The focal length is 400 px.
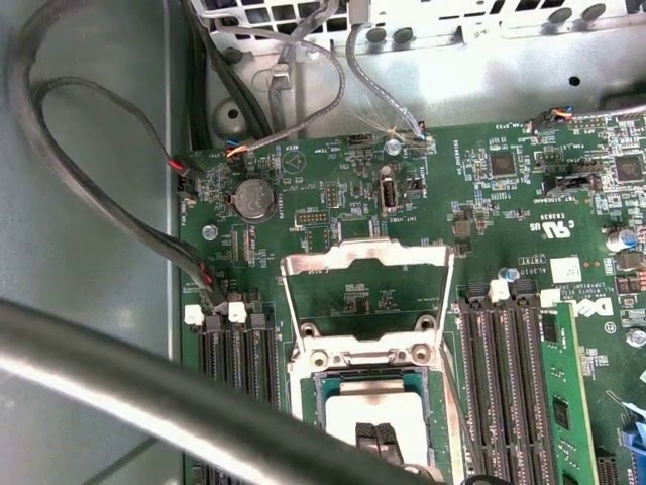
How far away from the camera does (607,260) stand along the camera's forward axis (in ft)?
0.60

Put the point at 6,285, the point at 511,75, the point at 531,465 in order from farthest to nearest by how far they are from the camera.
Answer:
the point at 511,75, the point at 531,465, the point at 6,285

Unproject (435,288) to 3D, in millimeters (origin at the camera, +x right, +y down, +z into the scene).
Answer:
(53, 19, 188)

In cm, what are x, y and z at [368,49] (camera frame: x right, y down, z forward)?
(2.6, -11.2, 22.4)

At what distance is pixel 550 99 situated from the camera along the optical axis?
21.1cm

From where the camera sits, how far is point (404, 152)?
0.650 ft

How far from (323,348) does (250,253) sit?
0.191 feet

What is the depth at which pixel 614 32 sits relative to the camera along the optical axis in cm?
21.2

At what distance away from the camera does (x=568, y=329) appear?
0.15 m

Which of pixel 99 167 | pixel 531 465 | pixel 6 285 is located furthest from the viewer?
pixel 531 465

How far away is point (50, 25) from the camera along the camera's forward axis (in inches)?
4.53

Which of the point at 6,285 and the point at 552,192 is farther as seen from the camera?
the point at 552,192

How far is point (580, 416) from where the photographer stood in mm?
149

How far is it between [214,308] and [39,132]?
0.303 feet

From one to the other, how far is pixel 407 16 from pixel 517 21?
2.45 inches

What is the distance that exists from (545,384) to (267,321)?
0.416ft

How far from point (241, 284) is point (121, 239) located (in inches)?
2.36

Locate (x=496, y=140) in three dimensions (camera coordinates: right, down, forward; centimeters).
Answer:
(8.5, -5.2, 19.6)

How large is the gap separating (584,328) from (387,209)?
0.11 metres

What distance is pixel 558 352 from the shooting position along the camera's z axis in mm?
162

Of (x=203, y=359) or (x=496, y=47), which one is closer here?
(x=203, y=359)

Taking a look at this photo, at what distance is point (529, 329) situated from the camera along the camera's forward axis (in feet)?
0.58

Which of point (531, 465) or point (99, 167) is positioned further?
point (531, 465)
